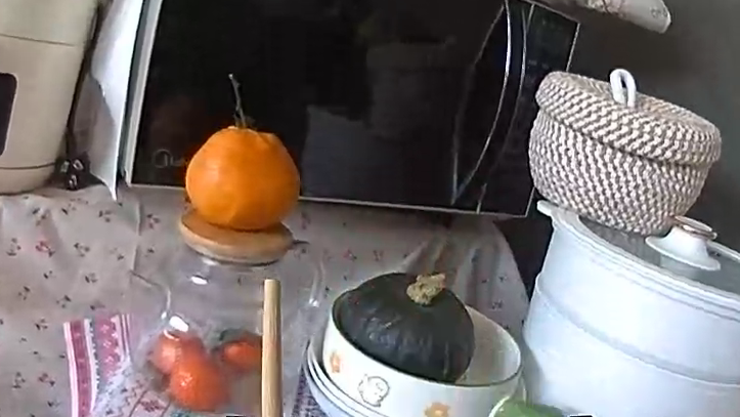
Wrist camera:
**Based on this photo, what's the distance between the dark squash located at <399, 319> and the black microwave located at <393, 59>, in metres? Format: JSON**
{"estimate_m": 0.271}

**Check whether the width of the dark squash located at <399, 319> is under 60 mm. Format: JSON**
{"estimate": false}

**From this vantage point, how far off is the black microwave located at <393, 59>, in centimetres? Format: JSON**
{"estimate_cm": 57.7}

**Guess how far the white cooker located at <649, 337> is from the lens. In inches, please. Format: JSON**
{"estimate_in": 16.6}

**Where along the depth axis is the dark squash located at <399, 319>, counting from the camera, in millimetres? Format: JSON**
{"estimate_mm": 440}

